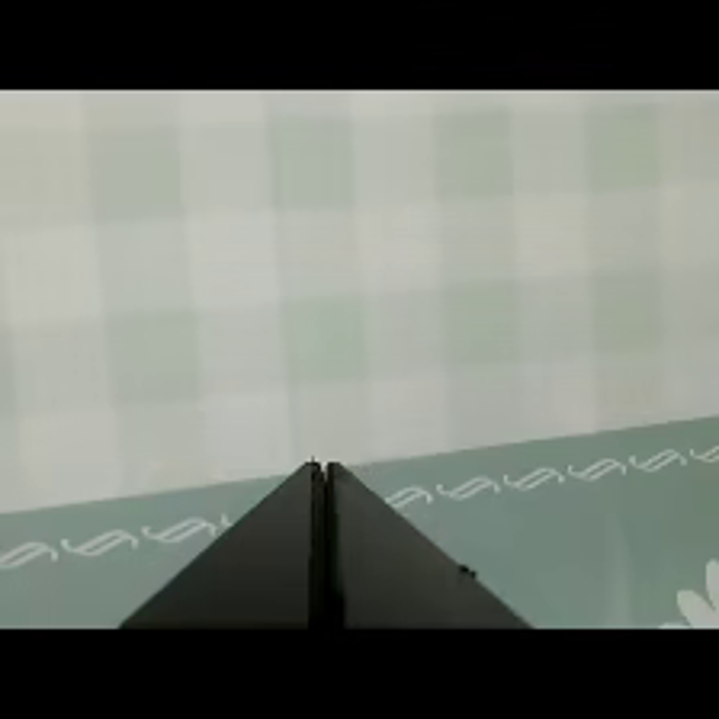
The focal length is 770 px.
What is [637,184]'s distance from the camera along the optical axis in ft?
1.268

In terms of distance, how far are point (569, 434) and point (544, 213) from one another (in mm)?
112

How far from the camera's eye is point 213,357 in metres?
0.353

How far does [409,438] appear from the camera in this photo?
0.375 meters

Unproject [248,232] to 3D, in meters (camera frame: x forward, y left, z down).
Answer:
(0.351, 0.039, -0.063)

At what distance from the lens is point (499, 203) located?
373 mm

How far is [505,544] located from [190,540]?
0.156 metres

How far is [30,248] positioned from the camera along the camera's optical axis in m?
0.333

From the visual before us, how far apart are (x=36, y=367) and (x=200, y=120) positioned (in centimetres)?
13.1

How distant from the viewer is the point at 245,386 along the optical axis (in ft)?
1.173

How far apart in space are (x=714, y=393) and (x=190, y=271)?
0.909 ft

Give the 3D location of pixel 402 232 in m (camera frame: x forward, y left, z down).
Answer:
(0.365, -0.032, -0.066)

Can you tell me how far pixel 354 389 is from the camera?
0.368 meters

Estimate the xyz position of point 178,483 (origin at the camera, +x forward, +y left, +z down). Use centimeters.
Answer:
(35.5, 7.2, 5.1)

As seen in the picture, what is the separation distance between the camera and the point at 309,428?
365 mm

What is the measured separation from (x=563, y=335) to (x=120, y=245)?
21.8 centimetres

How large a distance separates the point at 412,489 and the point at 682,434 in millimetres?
149

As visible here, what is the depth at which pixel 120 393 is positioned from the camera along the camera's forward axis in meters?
0.346
